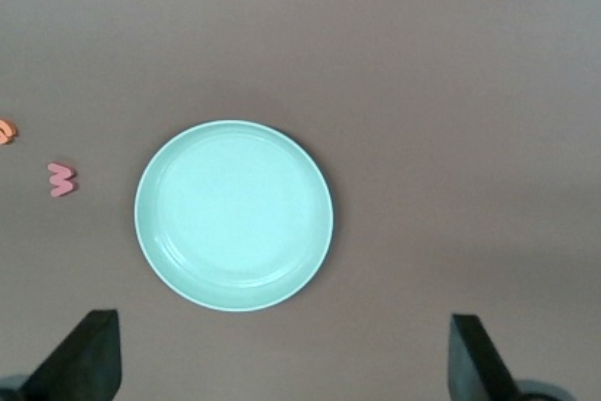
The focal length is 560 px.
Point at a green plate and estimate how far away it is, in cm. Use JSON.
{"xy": [235, 214], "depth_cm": 58.0}
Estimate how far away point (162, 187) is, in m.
0.57
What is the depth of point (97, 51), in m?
0.56
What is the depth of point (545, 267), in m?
0.58
